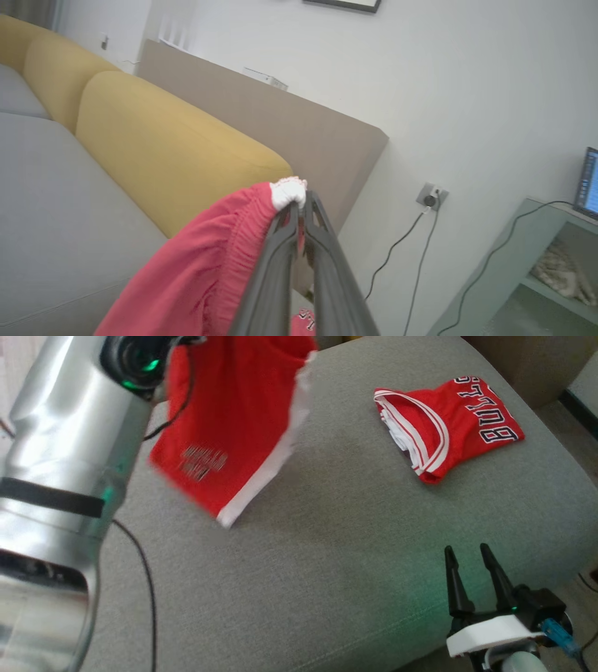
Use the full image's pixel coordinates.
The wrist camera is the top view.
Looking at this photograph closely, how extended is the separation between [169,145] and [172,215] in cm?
24.2

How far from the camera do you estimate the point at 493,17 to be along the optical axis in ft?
2.489

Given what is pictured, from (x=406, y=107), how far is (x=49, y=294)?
1144 millimetres

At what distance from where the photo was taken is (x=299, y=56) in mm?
1144

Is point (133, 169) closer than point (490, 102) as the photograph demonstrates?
No

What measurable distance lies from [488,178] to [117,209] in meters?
1.215

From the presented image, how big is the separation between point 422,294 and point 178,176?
100.3 centimetres

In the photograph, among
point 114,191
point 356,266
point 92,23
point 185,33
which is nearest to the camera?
point 114,191

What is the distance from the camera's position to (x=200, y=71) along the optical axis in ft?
3.787

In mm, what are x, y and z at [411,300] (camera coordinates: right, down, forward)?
(450, 494, 902)

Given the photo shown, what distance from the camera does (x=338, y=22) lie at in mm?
1041

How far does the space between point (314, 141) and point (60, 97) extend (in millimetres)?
1509

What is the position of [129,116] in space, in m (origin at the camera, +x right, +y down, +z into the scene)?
(-0.682, -0.249, 0.905)

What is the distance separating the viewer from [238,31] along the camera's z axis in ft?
4.378

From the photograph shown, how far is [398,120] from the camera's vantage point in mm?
916

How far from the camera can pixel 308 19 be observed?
1.113 meters

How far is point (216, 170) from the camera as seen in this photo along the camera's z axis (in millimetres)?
667

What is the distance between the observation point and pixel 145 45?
1401 millimetres

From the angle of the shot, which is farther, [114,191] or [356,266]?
[356,266]

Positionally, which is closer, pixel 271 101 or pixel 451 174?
pixel 451 174

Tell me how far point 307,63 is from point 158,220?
95.0 cm

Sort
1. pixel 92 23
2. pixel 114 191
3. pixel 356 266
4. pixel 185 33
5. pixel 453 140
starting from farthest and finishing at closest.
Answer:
pixel 92 23 → pixel 185 33 → pixel 356 266 → pixel 453 140 → pixel 114 191

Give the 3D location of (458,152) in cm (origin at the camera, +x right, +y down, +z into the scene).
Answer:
(58.1, -9.3, 81.9)
